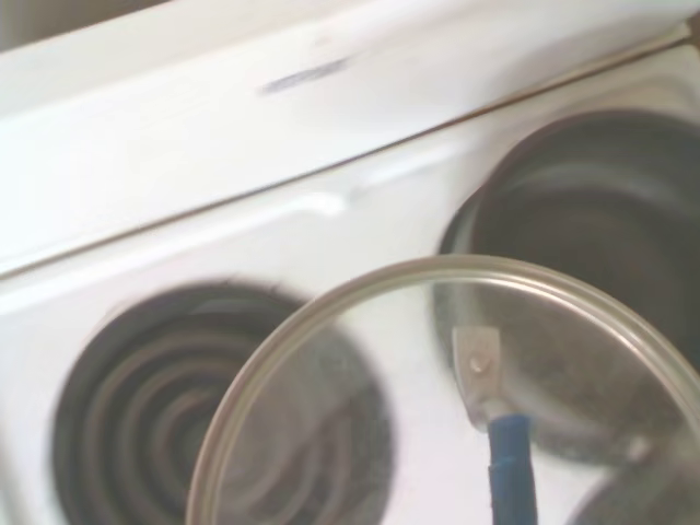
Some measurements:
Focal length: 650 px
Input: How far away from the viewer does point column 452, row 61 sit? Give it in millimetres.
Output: 349
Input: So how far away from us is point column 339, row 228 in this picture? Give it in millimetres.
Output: 393
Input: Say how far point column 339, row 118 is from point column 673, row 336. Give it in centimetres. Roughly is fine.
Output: 23
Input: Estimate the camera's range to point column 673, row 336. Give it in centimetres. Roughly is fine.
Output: 39
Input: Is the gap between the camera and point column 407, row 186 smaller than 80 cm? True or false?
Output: True.
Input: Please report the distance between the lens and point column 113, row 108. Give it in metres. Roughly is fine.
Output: 0.29
